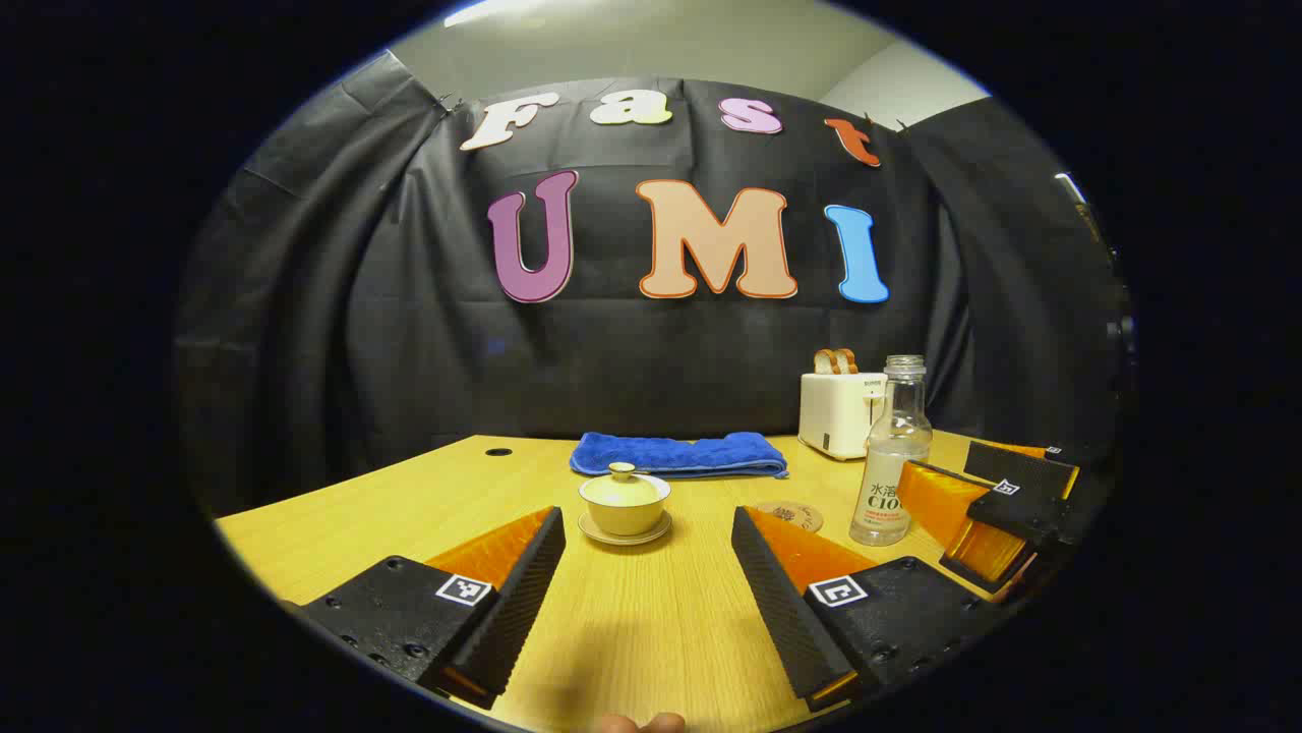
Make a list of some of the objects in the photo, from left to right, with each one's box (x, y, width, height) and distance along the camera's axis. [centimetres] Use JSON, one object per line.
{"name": "colorful decorative letter", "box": [488, 170, 91, 132], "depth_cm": 62.1}
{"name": "blue towel", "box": [570, 432, 218, 46], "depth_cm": 46.5}
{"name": "colorful decorative letter", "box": [636, 180, 160, 118], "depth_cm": 60.1}
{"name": "round cork coaster", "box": [757, 501, 66, 31], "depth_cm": 29.2}
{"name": "white toaster", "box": [797, 373, 90, 87], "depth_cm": 46.9}
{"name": "colorful decorative letter", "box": [824, 205, 65, 98], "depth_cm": 63.1}
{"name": "clear plastic bottle", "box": [849, 355, 84, 191], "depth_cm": 20.1}

